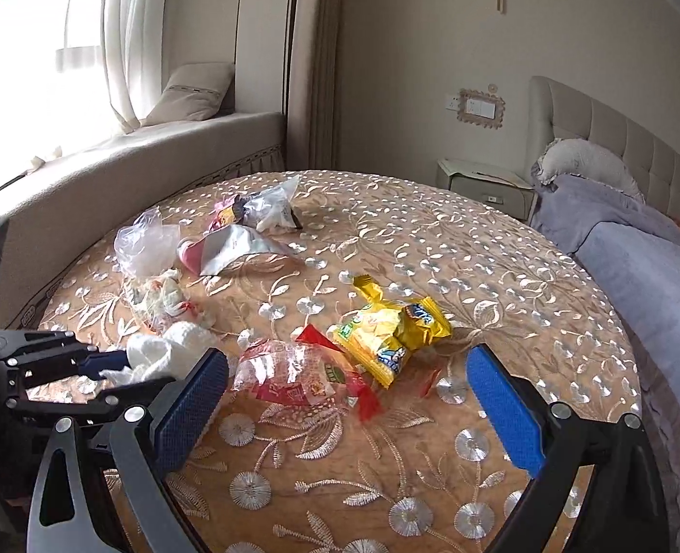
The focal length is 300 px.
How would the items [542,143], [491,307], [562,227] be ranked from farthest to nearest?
1. [542,143]
2. [562,227]
3. [491,307]

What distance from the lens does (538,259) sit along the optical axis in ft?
1.190

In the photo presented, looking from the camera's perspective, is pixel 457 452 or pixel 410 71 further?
pixel 410 71

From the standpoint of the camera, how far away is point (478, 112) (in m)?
1.300

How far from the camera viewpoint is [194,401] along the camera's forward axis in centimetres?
8.0

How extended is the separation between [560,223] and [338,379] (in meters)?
1.235

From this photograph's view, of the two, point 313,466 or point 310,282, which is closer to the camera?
point 313,466

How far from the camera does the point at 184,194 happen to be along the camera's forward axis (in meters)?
0.516

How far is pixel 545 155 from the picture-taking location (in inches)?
43.39

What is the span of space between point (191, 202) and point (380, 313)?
42.8 centimetres

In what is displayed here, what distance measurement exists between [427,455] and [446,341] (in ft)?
0.346

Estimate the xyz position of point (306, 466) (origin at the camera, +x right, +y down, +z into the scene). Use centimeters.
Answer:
(-2.0, 11.0, 14.6)

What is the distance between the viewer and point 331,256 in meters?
0.338

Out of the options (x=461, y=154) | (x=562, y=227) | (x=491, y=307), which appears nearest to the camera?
(x=491, y=307)

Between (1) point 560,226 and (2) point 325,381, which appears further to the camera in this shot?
(1) point 560,226

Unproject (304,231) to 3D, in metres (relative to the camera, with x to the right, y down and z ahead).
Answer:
(-0.047, -0.060, 0.392)

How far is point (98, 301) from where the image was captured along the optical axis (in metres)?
0.244

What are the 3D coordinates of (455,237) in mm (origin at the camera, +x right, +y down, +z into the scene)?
(167, -55, 403)

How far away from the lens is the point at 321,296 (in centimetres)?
27.8

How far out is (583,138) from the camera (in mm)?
1103

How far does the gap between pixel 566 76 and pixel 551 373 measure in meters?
1.844

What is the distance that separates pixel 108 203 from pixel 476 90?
5.430 feet

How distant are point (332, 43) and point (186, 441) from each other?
56.61 inches
